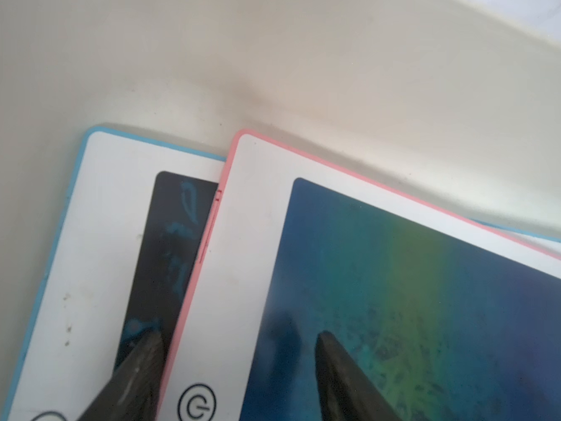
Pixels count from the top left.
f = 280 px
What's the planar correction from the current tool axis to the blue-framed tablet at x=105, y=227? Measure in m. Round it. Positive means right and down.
[-0.05, -0.03]
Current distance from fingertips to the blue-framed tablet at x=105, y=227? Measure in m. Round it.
0.06
